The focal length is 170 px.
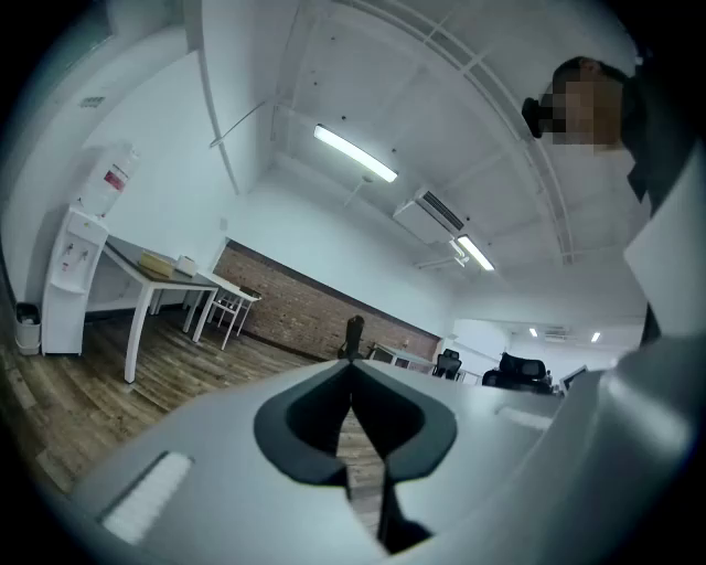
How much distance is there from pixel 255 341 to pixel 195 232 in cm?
188.5

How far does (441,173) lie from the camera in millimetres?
1983

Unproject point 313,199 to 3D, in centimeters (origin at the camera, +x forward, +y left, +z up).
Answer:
(290.8, 64.5, 156.7)

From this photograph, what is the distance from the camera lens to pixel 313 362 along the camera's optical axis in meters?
2.77

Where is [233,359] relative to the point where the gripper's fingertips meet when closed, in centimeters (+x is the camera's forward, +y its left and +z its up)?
(150.7, 134.2, -83.9)

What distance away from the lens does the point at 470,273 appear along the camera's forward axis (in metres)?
3.59

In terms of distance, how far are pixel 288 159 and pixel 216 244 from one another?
6.207 feet

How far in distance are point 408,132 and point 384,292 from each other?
2.74 meters

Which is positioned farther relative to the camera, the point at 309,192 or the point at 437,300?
the point at 437,300

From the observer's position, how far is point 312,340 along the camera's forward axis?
2905 mm

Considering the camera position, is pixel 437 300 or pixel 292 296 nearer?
pixel 292 296

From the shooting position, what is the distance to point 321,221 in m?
2.94

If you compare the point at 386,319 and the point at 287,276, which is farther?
the point at 386,319

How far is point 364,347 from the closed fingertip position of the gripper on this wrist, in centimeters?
342.0

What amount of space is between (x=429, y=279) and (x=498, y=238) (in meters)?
1.77

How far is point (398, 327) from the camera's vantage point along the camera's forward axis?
359.1 cm

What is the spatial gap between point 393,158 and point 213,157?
232.9 centimetres

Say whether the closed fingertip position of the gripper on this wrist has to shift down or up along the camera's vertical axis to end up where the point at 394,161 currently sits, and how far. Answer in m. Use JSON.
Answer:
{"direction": "up", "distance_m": 1.840}

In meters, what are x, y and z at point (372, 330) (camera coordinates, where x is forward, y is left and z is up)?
(3.352, -0.496, -0.993)

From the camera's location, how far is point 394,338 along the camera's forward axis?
353.9 centimetres

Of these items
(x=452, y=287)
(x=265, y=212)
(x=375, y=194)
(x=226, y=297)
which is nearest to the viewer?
(x=226, y=297)

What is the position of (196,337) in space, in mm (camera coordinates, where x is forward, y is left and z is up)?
(1460, 1718, -621)

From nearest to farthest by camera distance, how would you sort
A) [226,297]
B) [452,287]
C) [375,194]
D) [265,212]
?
[226,297] → [265,212] → [375,194] → [452,287]

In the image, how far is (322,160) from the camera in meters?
2.41

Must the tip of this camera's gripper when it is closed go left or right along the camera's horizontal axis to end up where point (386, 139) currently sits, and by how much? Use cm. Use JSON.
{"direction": "right", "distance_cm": 51.2}

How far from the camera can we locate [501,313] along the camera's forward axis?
2.79 m

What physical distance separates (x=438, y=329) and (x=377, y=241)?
8.864 feet
